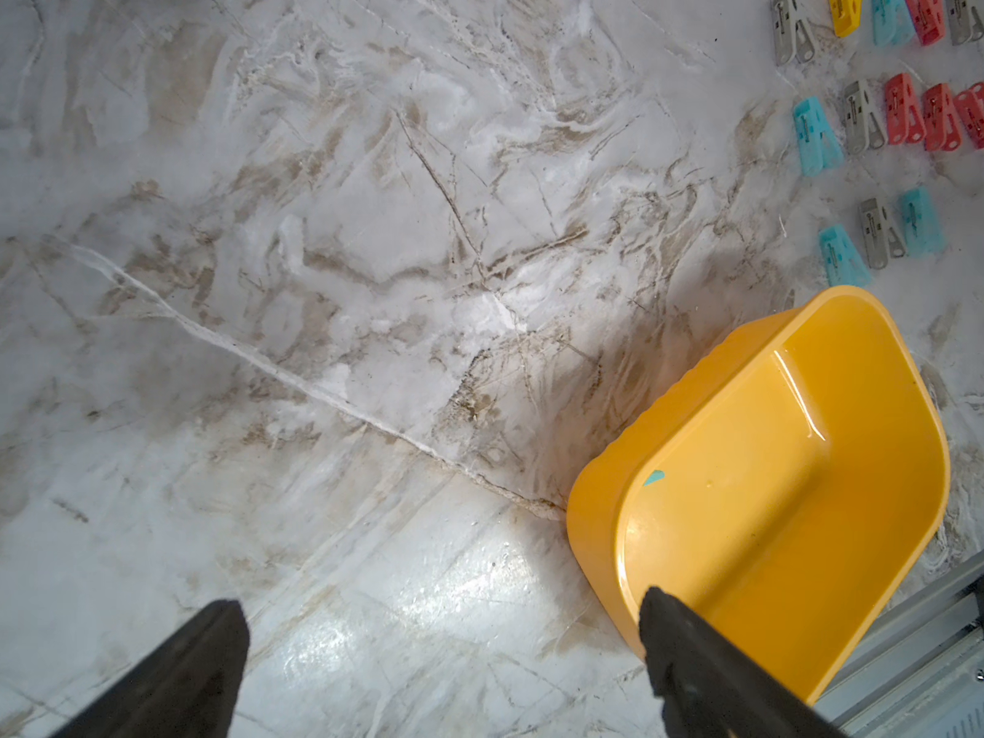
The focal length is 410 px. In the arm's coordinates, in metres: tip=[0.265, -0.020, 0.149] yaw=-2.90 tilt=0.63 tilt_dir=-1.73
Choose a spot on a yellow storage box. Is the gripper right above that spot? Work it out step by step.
Yellow storage box: pixel (764, 500)
Going straight down, the gripper lands at: (375, 506)
Error right in the picture ≈ 0.283 m
Error up in the picture ≈ -0.009 m
Picture right, in the arm's axes = (cos(yaw), sin(yaw)) = (cos(-2.90), sin(-2.90)) = (-0.971, -0.239)
Picture up, in the arm's axes = (-sin(yaw), cos(yaw)) = (0.239, -0.971)
Move = error right × picture right + error up × picture up = 0.283 × (-0.971, -0.239) + (-0.009) × (0.239, -0.971) = (-0.277, -0.059) m
Goal = tip + move = (0.265, -0.020) + (-0.277, -0.059) = (-0.012, -0.079) m
Distance to move = √((-0.277)² + (-0.059)²) = 0.283 m
Lined up (within 0.02 m)? 0.283 ≥ 0.02, so no
